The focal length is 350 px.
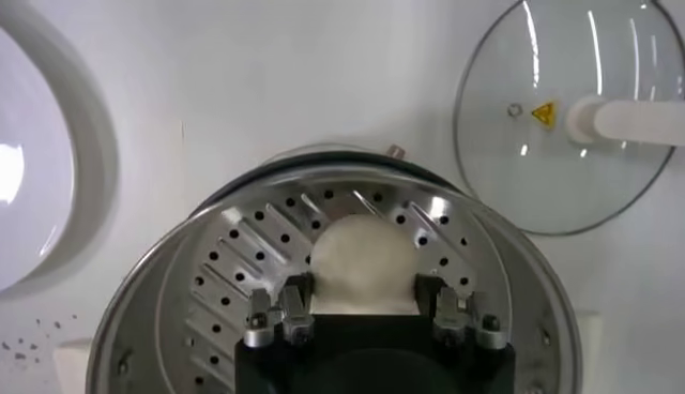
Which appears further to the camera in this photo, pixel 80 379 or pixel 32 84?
pixel 32 84

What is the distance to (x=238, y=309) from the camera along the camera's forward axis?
26.8 cm

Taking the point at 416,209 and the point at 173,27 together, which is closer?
the point at 416,209

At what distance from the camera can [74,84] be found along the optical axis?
351 millimetres

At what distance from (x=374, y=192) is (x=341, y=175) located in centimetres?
7.8

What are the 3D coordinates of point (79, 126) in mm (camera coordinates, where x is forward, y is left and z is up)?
(360, 277, 74)

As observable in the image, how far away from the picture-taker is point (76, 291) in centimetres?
40.2

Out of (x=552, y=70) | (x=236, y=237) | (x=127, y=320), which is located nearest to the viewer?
(x=127, y=320)

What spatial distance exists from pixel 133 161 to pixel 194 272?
191 millimetres

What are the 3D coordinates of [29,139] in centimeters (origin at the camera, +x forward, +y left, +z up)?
(34.9, 31.8, 5.9)

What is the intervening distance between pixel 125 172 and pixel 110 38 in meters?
0.135

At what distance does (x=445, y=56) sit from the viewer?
1.247 feet

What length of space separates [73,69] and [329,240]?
0.327 metres

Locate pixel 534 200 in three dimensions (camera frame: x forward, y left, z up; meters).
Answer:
(0.431, -0.232, -0.003)

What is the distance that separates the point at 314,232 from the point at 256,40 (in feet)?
0.735

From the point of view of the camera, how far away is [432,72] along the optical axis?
38.3cm

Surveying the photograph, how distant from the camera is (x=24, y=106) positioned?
0.339 meters

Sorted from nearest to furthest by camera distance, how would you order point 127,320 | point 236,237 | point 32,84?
point 127,320, point 236,237, point 32,84

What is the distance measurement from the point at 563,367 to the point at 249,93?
0.357 metres

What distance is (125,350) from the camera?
0.221 meters

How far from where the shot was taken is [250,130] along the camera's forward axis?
14.90 inches

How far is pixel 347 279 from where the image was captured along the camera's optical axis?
0.220 metres
